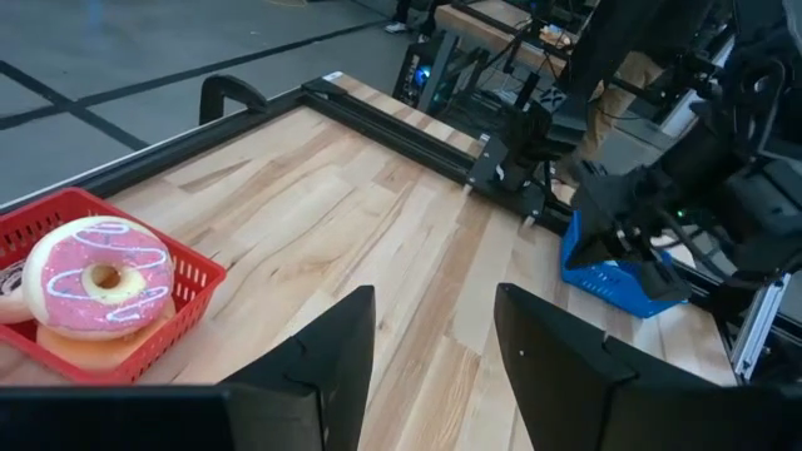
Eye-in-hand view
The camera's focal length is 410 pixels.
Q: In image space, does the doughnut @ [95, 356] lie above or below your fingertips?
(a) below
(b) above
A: (a)
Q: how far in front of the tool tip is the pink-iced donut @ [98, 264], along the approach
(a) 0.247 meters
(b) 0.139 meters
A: (b)
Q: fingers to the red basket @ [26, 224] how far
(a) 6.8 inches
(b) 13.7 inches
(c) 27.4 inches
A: (b)
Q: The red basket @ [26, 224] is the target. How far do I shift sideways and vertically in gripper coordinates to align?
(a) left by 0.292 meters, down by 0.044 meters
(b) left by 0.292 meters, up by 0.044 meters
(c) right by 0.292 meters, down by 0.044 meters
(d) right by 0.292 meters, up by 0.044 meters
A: (a)
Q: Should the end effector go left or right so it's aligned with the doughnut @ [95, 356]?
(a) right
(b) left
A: (b)
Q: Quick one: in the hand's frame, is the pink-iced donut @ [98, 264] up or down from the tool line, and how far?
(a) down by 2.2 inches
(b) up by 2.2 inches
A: (a)
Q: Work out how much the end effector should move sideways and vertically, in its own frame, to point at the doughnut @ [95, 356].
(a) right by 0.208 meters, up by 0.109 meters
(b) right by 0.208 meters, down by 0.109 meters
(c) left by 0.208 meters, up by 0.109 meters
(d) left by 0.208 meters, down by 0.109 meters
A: (d)
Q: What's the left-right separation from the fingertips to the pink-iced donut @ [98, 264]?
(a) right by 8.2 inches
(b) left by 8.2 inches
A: (b)
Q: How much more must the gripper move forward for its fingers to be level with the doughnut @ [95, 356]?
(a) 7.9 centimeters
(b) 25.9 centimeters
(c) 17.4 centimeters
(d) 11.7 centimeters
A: (d)
